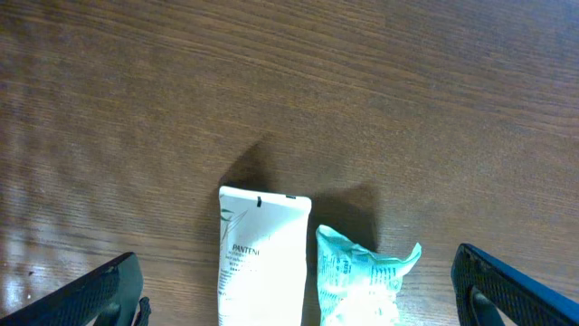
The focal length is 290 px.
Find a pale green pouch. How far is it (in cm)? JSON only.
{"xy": [360, 274], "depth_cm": 20.3}
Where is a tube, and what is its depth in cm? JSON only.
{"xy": [264, 216], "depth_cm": 20.4}
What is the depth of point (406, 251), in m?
0.255
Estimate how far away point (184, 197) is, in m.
0.228
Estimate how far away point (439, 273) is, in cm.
9.1
